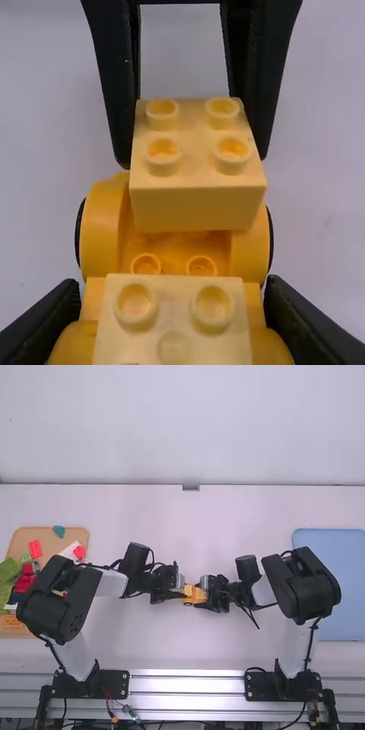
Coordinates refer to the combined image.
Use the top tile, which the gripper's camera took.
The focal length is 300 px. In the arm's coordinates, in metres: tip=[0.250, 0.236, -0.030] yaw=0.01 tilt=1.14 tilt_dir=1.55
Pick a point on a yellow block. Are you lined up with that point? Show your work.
Yellow block: pixel (197, 207)
Where the gripper would land, going straight down: (170, 295)
Offset right in the picture ~ 0.004 m
Offset up in the picture ~ 0.009 m
Picture right, in the arm's axes = (cos(yaw), sin(yaw)) = (cos(0.01), sin(0.01)) = (1.000, 0.010)
Picture up, in the arm's axes = (-sin(yaw), cos(yaw)) = (-0.010, 1.000)
Move = offset right * picture right + offset up * picture up = 0.004 * (1.000, 0.010) + 0.009 * (-0.010, 1.000) = (0.004, 0.009) m
Goal = tip + move = (0.250, 0.236) + (0.004, 0.009) = (0.254, 0.245) m
Length of the move = sqrt(0.004**2 + 0.009**2) = 0.010 m
Lined up (within 0.02 m)? 0.010 < 0.02, so yes
